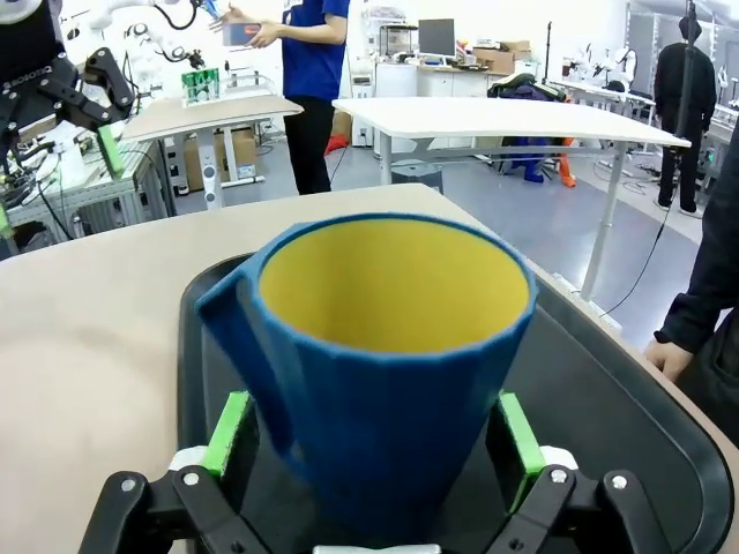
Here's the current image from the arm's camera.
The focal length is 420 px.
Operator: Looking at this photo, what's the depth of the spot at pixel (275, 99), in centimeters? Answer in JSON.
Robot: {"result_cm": 134.2}
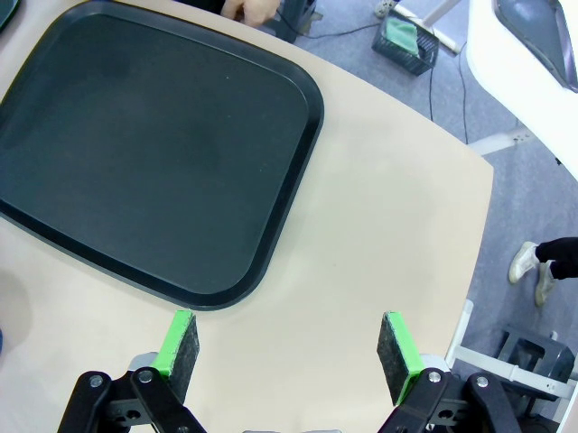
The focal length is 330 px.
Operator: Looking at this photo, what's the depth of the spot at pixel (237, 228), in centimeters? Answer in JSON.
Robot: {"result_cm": 30.6}
